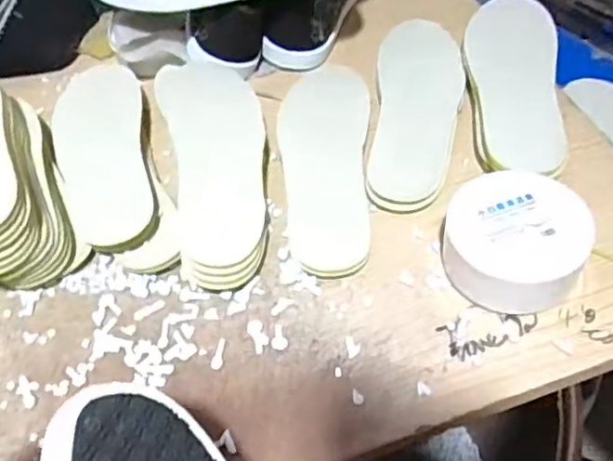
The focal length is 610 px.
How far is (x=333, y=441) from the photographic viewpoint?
416 millimetres

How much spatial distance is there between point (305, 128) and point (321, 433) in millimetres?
288

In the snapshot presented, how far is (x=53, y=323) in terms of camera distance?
496 mm

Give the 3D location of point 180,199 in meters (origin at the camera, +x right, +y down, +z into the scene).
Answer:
(-0.107, -0.027, 0.521)

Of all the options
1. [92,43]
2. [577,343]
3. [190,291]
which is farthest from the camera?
[92,43]

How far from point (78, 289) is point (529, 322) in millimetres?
364

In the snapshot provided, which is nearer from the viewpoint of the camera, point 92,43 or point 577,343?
point 577,343

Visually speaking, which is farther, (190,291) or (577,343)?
(190,291)

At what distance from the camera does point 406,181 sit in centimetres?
53.8

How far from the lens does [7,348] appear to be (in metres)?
0.487

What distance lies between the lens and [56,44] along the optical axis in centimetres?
72.7

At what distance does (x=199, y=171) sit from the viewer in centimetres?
53.1

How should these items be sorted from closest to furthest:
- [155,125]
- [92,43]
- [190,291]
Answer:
[190,291], [155,125], [92,43]

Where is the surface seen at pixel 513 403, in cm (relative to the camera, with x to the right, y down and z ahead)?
(14.2, 11.9, 42.0)

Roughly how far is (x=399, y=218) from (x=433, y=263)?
0.049m

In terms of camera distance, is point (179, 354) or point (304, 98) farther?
point (304, 98)

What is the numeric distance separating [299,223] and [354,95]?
0.554 ft

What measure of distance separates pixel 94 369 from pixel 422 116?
366 millimetres

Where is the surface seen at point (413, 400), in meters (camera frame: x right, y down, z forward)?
(0.075, 0.118, 0.425)

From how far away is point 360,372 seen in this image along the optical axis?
1.455 ft

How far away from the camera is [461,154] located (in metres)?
0.561

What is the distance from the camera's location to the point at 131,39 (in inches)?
25.29

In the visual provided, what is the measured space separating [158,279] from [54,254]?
0.279 feet
